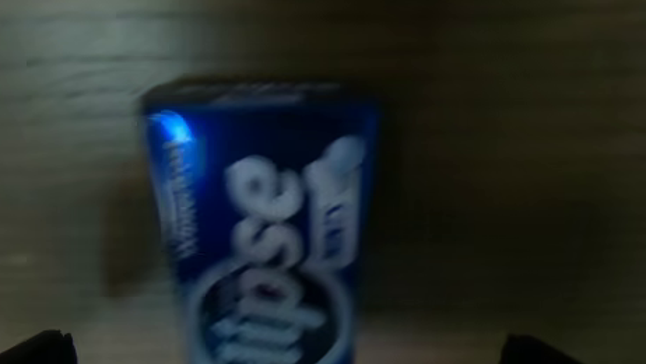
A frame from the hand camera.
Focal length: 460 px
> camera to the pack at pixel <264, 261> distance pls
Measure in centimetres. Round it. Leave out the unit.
8
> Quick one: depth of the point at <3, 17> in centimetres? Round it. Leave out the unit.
8
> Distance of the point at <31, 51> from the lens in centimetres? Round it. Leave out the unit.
8
